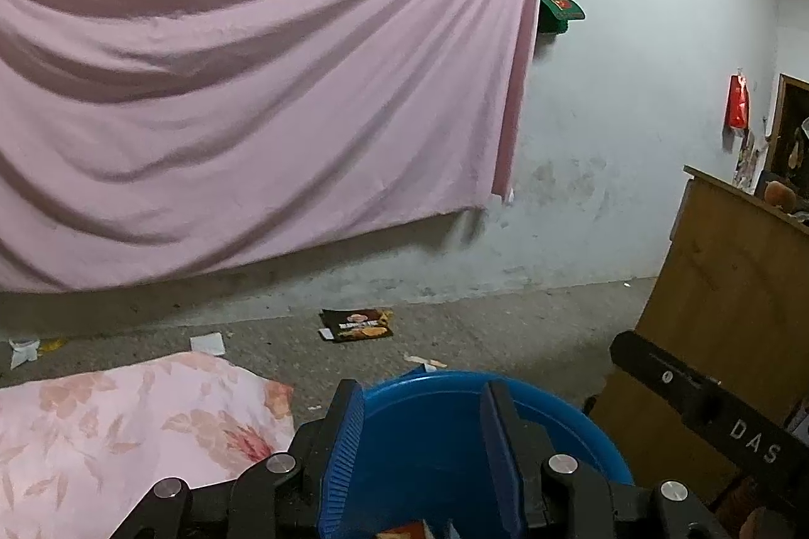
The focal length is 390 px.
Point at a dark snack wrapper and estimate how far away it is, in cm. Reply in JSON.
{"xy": [356, 325], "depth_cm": 118.2}
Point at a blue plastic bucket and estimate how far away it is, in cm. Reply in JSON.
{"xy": [572, 422], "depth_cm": 32.5}
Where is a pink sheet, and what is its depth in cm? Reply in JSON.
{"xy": [215, 108], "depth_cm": 73.1}
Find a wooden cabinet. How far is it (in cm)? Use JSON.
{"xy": [735, 321], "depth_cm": 48.9}
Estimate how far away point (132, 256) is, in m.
0.75
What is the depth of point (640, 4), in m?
1.07
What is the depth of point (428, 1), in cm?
80.2
